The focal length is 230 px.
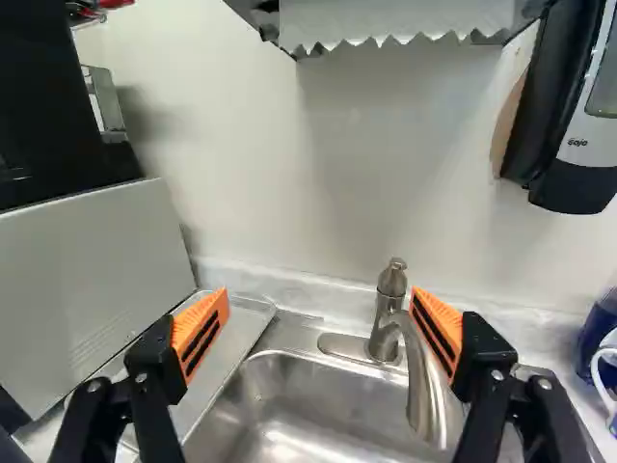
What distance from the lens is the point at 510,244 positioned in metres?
0.403

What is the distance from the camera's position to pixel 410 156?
39.1cm

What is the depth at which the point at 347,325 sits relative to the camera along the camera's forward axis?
52.4 cm

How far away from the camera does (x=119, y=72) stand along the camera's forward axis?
1.553 feet

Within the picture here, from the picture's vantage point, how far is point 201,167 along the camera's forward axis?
1.700ft

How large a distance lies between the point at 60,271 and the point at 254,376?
1.192 feet

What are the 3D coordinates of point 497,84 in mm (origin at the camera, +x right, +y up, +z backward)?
(259, 229, -319)

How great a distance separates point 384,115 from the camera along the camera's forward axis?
14.79 inches

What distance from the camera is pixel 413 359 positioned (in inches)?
9.05

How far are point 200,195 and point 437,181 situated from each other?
20.32 inches

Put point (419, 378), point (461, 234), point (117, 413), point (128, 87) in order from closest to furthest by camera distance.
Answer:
point (117, 413), point (419, 378), point (461, 234), point (128, 87)

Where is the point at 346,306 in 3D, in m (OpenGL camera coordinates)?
(0.067, -0.145, -0.528)

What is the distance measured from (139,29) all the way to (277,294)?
617 millimetres

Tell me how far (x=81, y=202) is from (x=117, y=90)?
0.328 metres

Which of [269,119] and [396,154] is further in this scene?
[269,119]

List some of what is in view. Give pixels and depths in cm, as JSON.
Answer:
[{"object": "flat metallic tray", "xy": [228, 353], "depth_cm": 45.7}, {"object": "faucet", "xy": [429, 386], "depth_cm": 20.6}]

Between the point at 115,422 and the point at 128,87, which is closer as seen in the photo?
the point at 115,422

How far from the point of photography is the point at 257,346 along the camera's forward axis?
47.4 cm
